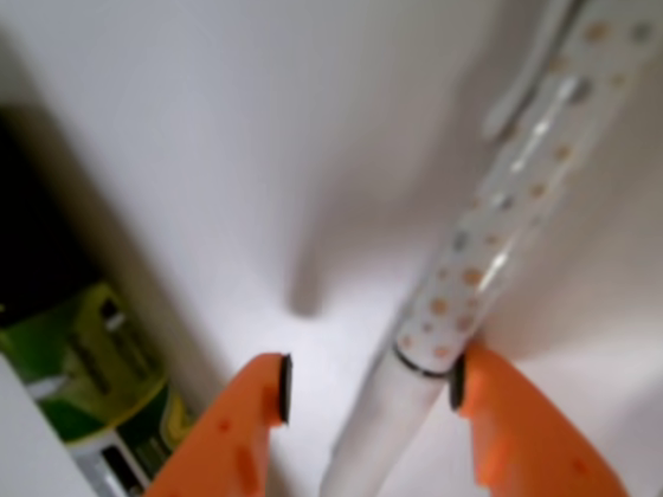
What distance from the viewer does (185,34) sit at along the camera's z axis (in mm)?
119

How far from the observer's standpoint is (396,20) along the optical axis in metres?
0.100

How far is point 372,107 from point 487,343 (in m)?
0.075

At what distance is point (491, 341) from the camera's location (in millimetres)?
116

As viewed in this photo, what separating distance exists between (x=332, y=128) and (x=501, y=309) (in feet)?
0.228

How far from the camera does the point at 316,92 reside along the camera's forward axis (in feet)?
0.368

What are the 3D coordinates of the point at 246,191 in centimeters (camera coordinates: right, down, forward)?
(-2.7, -1.8, 13.0)

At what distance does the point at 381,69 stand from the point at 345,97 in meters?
0.012

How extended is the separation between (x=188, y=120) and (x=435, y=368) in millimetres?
106

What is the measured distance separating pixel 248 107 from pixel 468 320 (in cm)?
8.7

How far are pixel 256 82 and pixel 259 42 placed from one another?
0.40 inches

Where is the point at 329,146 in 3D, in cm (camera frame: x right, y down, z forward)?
(0.0, -2.9, 11.6)

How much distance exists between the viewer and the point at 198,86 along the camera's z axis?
0.124 metres

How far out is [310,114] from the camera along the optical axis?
0.376 feet

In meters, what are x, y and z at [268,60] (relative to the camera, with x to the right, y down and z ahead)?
(-0.017, -0.052, 0.114)

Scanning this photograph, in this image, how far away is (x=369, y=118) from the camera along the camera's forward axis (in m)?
0.110

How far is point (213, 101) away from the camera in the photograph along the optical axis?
0.124 meters

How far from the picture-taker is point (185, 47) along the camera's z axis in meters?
0.121
